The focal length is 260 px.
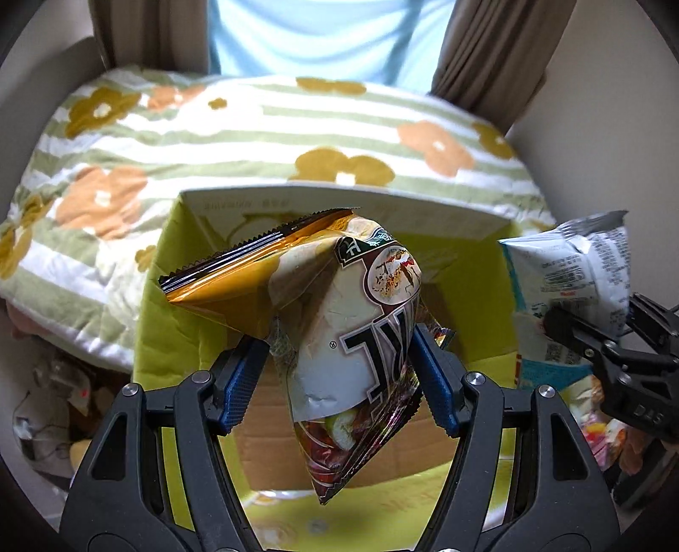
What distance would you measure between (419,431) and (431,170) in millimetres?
690

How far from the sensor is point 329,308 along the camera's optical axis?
85 mm

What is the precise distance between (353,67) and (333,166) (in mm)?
837

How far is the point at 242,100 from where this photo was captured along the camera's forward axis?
27.01 inches

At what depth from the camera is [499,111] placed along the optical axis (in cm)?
101.4

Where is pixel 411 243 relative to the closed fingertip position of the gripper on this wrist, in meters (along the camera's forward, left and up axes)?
(0.109, -0.067, 0.051)

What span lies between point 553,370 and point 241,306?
0.595ft

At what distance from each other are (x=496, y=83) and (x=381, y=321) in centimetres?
144.8

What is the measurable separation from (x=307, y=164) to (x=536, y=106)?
1.209 m

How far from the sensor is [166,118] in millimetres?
613

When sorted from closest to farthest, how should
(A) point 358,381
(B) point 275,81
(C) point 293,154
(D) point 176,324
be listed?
1. (A) point 358,381
2. (D) point 176,324
3. (C) point 293,154
4. (B) point 275,81

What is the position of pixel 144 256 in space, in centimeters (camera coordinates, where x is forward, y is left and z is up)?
(41.5, 38.7, 1.0)

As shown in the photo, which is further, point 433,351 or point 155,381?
point 155,381

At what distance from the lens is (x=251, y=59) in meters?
0.931

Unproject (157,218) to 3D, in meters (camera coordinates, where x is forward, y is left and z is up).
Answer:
(0.461, 0.395, 0.093)

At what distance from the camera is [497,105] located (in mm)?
994

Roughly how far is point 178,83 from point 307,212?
109.2cm

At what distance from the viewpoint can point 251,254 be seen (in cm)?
8.6

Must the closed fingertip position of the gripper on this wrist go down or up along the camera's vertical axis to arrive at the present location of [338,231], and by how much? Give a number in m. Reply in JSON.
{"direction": "up", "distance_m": 0.046}

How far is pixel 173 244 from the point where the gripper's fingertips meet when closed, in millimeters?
124

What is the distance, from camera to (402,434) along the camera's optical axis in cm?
21.3

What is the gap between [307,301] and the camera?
88 millimetres

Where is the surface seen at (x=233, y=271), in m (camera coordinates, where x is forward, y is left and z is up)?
(0.080, 0.035, -0.003)

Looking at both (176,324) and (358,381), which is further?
(176,324)

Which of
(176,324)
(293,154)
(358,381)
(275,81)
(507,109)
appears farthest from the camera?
(507,109)

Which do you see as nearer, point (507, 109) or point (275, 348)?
point (275, 348)

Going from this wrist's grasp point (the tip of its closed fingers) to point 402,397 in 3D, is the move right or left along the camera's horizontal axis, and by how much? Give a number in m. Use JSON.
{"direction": "right", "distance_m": 0.026}
